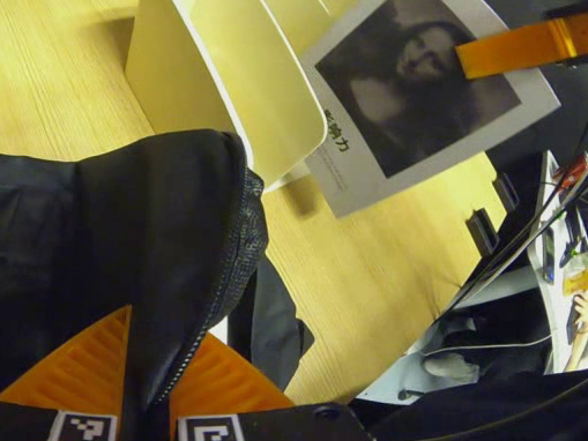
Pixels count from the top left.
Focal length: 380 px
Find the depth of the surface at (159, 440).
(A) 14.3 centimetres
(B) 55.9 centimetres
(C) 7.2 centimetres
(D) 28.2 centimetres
C
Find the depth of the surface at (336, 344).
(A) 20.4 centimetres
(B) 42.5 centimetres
B
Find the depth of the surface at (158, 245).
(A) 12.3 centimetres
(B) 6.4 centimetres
A
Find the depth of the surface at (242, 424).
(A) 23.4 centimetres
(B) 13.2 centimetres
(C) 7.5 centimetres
C
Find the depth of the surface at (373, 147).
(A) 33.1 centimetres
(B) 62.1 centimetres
A
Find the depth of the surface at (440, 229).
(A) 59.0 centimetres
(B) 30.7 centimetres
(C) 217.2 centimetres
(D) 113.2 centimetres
A
